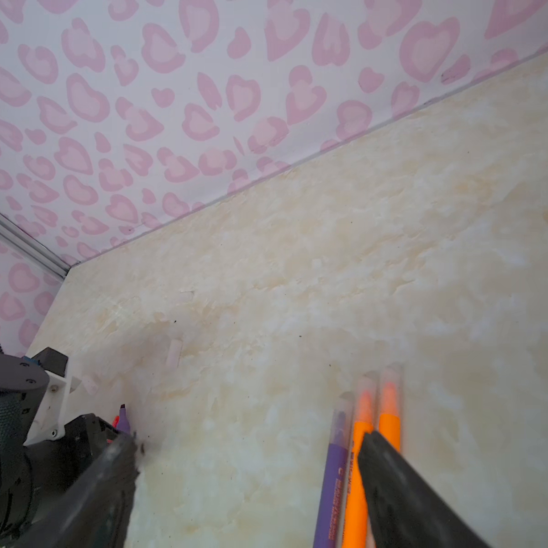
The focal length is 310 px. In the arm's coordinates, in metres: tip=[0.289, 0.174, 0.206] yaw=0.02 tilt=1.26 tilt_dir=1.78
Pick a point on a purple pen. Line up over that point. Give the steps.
Purple pen: at (341, 427)
Spot straight below the gripper: (384, 521)
Gap right in the image ≈ -0.015 m
Gap up in the image ≈ 0.061 m
Image right, in the arm's axes = (cos(yaw), sin(yaw)) = (cos(0.02), sin(0.02)) = (1.000, 0.020)
Image up, in the arm's axes = (-sin(yaw), cos(yaw)) = (-0.020, 1.000)
Move = gap right * image right + gap up * image up = -0.015 * (1.000, 0.020) + 0.061 * (-0.020, 1.000) = (-0.016, 0.061) m
Target = tip + move = (0.289, 0.174) + (-0.016, 0.061) = (0.273, 0.235) m
Distance to move = sqrt((-0.016)^2 + 0.061^2) = 0.063 m
Lined up before the move (within 0.02 m)? 0.063 >= 0.02, so no
